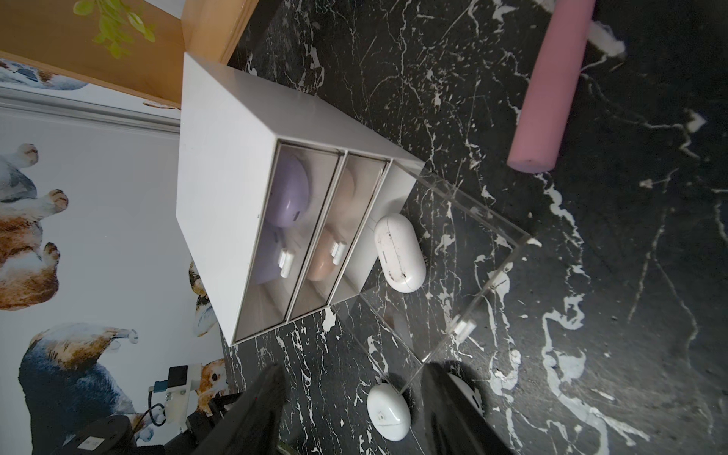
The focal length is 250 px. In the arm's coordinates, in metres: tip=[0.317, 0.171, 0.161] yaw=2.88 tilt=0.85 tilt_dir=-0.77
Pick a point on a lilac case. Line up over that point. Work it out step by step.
Lilac case: at (286, 201)
Going straight down, the gripper lands at: (487, 288)
Gap right in the image ≈ -0.087 m
Gap up in the image ≈ 0.061 m
Image right, in the arm's axes = (cos(yaw), sin(yaw)) = (cos(2.88), sin(2.88)) = (-0.966, 0.259)
Image up, in the arm's axes = (-sin(yaw), cos(yaw)) = (-0.259, -0.966)
Move = gap right * image right + gap up * image up = -0.087 * (-0.966, 0.259) + 0.061 * (-0.259, -0.966) = (0.068, -0.081) m
Target = tip + move = (0.317, 0.171) + (0.068, -0.081) = (0.385, 0.090) m
Length of the move = sqrt(0.068^2 + (-0.081)^2) = 0.106 m
Lined up before moving (within 0.02 m)? 0.106 >= 0.02, so no
